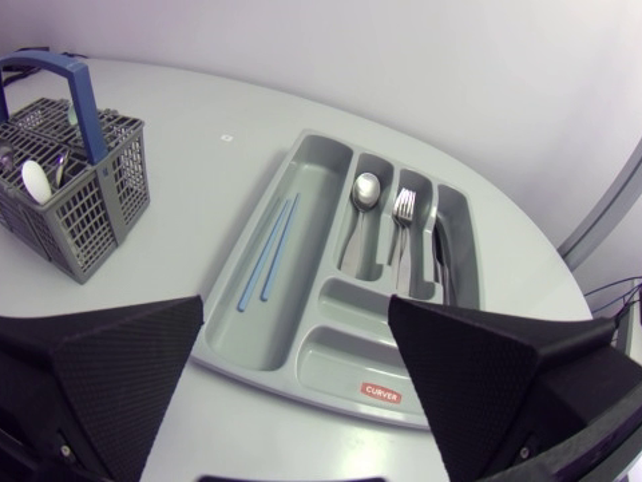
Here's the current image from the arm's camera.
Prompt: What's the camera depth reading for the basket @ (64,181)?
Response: 188 mm.

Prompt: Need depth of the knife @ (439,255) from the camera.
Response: 412 mm.

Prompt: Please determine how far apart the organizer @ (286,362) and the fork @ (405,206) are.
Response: 307 mm.

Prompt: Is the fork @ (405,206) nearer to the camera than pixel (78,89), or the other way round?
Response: Pixel (78,89).

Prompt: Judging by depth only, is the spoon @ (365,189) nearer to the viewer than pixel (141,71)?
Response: Yep.

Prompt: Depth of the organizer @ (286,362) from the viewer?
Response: 235 mm.

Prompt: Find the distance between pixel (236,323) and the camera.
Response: 279 mm.

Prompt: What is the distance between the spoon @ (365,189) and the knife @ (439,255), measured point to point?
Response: 143 mm.

